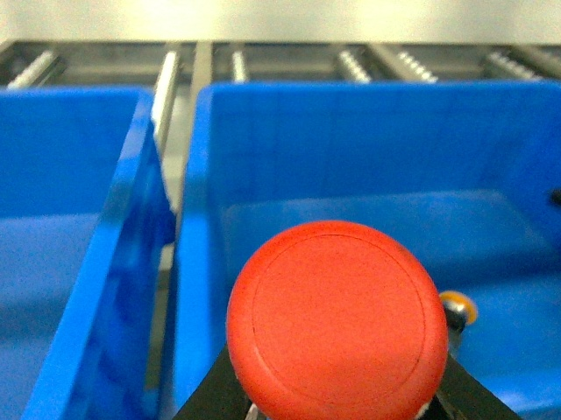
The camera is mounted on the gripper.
the surface at 374,223 distance to camera (centimetres) ... 45.2
the surface at 452,360 z distance from camera (centimetres) ... 7.1
est. distance the surface at 452,360 to the surface at 195,393 (centimetres) ... 5.1
the surface at 351,257 distance from lens (centimetres) ... 6.2
nearer the camera, the surface at 109,133 or the surface at 195,393 ... surface at 195,393
straight-line distance the surface at 351,257 to the surface at 422,302 (centimetres) ... 1.4
